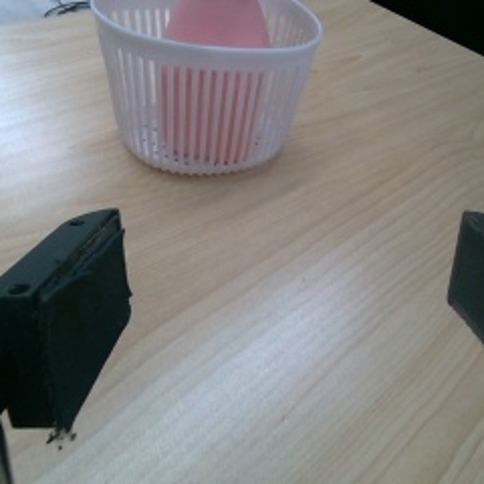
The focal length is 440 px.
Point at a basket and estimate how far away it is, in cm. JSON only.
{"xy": [206, 93], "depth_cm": 25.3}
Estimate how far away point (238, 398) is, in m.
0.208
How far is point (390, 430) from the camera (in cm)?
20.7
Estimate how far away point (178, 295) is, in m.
0.241
